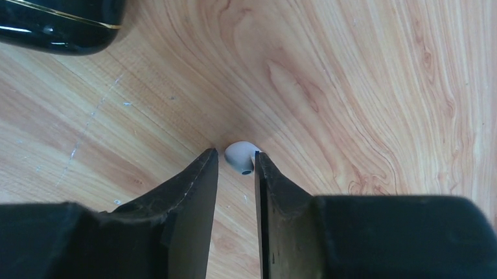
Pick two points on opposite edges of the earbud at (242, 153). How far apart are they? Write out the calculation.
Real span ≈ 1.7 cm
Endpoints: (234, 170), (248, 142)
Span in the image = √((248 - 234)² + (170 - 142)²) = 31 px
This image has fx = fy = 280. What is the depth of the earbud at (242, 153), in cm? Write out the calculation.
Depth = focal length × real span / span in the image = 280 × 1.7 / 31 = 15.4 cm
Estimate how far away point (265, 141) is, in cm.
16.0
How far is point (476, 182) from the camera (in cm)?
29.2
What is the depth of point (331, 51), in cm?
14.7
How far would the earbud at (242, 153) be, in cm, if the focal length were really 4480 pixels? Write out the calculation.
Depth = focal length × real span / span in the image = 4480 × 1.7 / 31 = 245.7 cm
